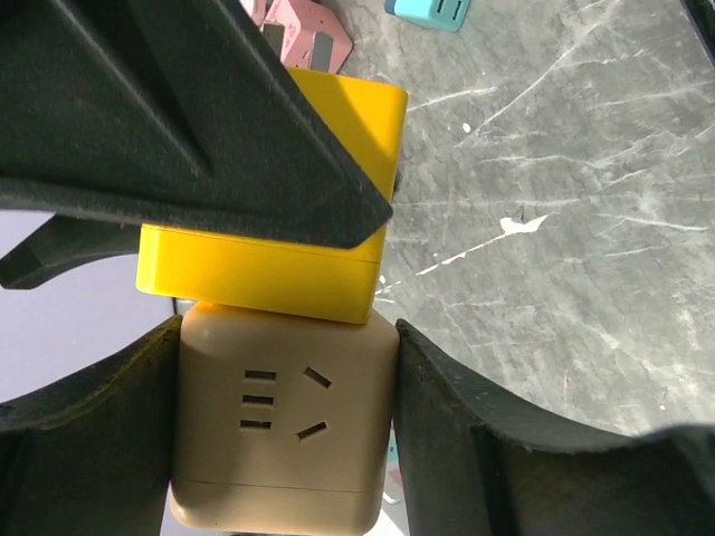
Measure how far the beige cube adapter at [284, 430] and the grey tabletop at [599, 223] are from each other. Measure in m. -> 0.250 metres
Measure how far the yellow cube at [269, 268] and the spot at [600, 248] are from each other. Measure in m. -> 0.247 metres
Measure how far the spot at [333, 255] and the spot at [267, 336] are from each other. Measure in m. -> 0.025 metres
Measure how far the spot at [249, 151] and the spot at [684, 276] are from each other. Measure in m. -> 0.264 metres
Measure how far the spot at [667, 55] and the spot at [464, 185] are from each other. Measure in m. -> 0.137 metres
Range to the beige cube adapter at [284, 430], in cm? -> 11.7 centimetres
